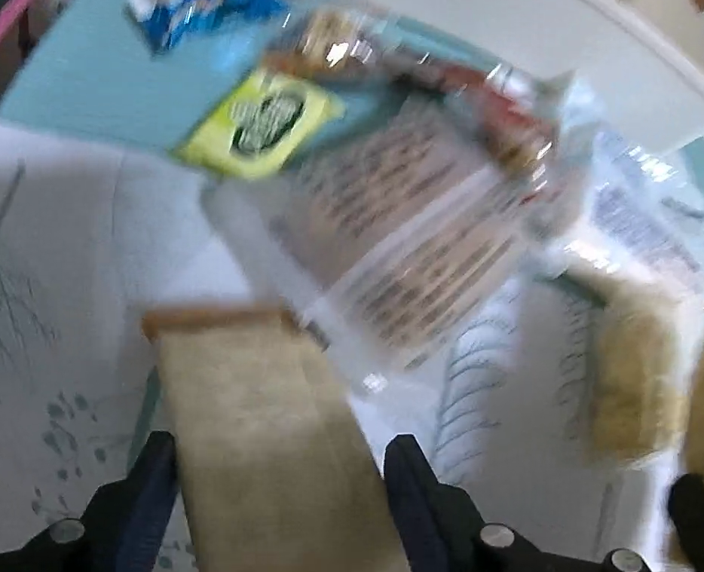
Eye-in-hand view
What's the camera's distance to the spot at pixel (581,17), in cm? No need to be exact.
20 cm.
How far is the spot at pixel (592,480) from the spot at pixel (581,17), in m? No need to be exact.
0.24 m.
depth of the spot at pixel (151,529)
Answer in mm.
83 mm.
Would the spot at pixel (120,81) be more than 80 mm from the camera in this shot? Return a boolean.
True
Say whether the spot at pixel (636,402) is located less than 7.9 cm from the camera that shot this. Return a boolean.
False
